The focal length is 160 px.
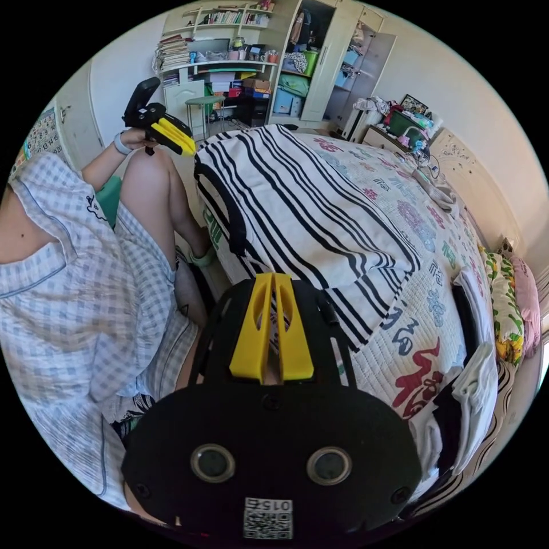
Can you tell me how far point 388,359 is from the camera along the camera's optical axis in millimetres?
213

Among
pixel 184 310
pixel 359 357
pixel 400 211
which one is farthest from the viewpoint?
pixel 184 310

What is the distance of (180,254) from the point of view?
2.128 feet

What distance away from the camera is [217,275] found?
27.15 inches

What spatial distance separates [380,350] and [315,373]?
240 mm

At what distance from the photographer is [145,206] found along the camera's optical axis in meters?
0.334

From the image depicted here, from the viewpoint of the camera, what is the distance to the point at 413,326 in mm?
244

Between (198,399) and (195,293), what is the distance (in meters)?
0.573

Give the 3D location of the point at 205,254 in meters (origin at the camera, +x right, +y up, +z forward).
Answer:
(-0.314, 0.105, 0.690)

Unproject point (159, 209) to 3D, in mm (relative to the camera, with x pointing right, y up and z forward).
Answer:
(-339, 201, 377)

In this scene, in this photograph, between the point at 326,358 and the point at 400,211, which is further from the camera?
the point at 400,211

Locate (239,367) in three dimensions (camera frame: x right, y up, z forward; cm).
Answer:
(-1.5, -3.7, 6.0)

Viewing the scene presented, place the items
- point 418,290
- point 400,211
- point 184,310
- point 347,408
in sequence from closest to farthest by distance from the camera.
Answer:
point 347,408
point 418,290
point 400,211
point 184,310

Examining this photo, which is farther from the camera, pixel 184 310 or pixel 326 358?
pixel 184 310

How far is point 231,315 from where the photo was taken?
0.082 meters

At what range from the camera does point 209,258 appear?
2.284ft

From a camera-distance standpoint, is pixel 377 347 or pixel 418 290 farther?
pixel 418 290

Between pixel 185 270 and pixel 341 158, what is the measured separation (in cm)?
74.1

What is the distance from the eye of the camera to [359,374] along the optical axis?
0.208m

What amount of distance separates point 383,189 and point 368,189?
0.286ft

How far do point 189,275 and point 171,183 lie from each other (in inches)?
13.63

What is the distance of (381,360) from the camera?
0.696 feet

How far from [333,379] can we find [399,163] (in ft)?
4.249
